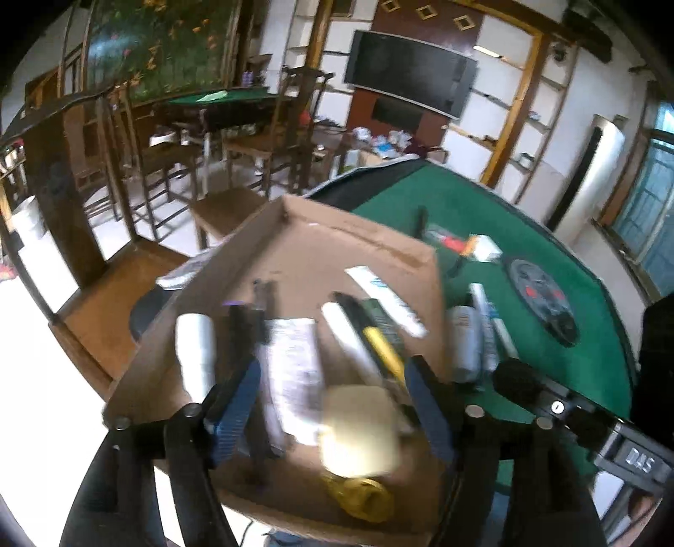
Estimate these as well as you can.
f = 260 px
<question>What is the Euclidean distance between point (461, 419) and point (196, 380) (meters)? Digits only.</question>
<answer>0.153</answer>
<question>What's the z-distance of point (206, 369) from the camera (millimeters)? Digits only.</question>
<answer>153</answer>
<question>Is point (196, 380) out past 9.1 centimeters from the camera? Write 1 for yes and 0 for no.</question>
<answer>1</answer>
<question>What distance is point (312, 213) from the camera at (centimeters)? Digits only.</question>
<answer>31.1</answer>
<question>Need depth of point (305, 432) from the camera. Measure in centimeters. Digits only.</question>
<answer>14.3</answer>
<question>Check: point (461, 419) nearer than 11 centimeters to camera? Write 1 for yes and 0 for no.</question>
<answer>1</answer>
